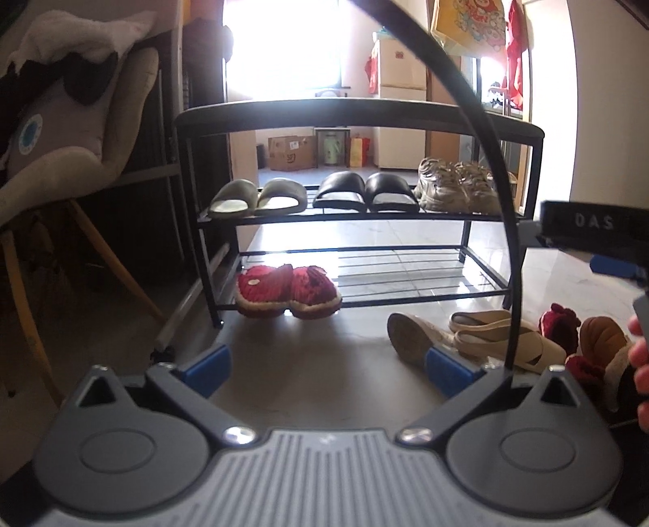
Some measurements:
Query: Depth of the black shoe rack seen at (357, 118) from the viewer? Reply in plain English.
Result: About 475 mm.
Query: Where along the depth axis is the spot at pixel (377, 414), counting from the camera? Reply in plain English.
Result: About 463 mm from the camera.
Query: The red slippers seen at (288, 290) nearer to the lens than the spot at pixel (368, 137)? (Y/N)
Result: Y
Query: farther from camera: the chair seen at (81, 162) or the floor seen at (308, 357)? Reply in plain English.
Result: I think the floor.
